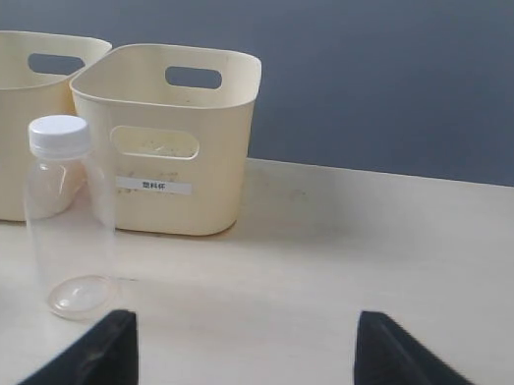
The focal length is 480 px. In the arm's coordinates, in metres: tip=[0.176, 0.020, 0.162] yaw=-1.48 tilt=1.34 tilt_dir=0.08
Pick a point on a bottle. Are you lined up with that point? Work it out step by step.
Bottle: pixel (66, 216)
Where the gripper would land if lowered straight down: below the picture
Gap right in the picture: about -0.122 m
Gap up in the picture: about 0.200 m
Picture right, in the arm's axes = (cos(yaw), sin(yaw)) = (cos(-1.48), sin(-1.48)) = (0.091, -0.996)
Picture up, in the arm's axes = (-sin(yaw), cos(yaw)) = (0.996, 0.091)
Move = gap right * picture right + gap up * picture up = -0.122 * (0.091, -0.996) + 0.200 * (0.996, 0.091) = (0.188, 0.140) m
New position = tip + move = (0.176, 0.020) + (0.188, 0.140) = (0.364, 0.160) m
Length of the move = sqrt(0.188^2 + 0.140^2) = 0.234 m
Lined up (within 0.02 m)? 0.234 >= 0.02, so no
